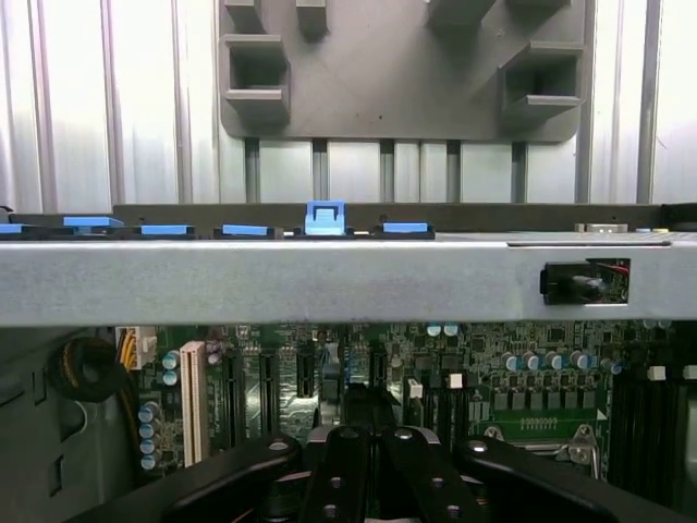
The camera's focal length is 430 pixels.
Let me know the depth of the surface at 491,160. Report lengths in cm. 25.8
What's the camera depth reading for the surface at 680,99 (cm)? 25.8
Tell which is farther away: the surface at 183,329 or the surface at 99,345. surface at 183,329
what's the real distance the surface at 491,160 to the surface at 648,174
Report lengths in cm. 9.9
